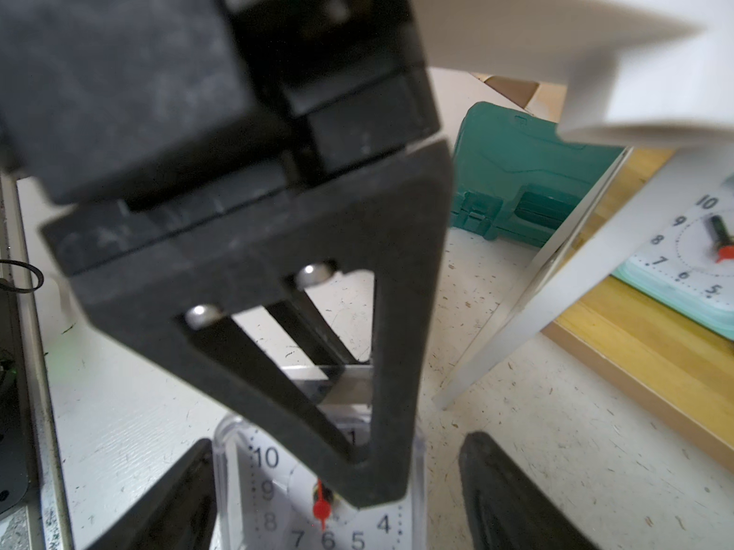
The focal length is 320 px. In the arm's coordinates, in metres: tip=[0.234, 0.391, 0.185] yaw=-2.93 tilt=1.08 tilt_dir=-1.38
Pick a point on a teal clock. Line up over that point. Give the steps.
Teal clock: at (708, 265)
Spot straight below the gripper: (339, 456)
Error right in the picture ≈ 0.143 m
Error up in the picture ≈ 0.061 m
Picture right, in the arm's axes = (cos(yaw), sin(yaw)) = (cos(-2.93), sin(-2.93)) = (-0.978, -0.210)
Picture up, in the arm's axes = (-sin(yaw), cos(yaw)) = (0.210, -0.978)
Move = error right * picture right + error up * picture up = 0.143 * (-0.978, -0.210) + 0.061 * (0.210, -0.978) = (-0.127, -0.090) m
New position = tip + move = (0.234, 0.391) + (-0.127, -0.090) = (0.107, 0.301) m
Length of the move = sqrt((-0.127)^2 + (-0.090)^2) = 0.156 m
Lined up before moving (within 0.02 m)? 0.156 >= 0.02, so no
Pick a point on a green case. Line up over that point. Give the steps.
Green case: at (525, 175)
Spot straight below the gripper: (339, 456)
Error right in the picture ≈ 0.215 m
Error up in the picture ≈ 0.283 m
Picture right, in the arm's axes = (cos(yaw), sin(yaw)) = (cos(-2.93), sin(-2.93)) = (-0.978, -0.210)
Picture up, in the arm's axes = (-sin(yaw), cos(yaw)) = (0.210, -0.978)
Move = error right * picture right + error up * picture up = 0.215 * (-0.978, -0.210) + 0.283 * (0.210, -0.978) = (-0.151, -0.322) m
New position = tip + move = (0.234, 0.391) + (-0.151, -0.322) = (0.083, 0.069) m
Length of the move = sqrt((-0.151)^2 + (-0.322)^2) = 0.356 m
Lined up before moving (within 0.02 m)? 0.356 >= 0.02, so no
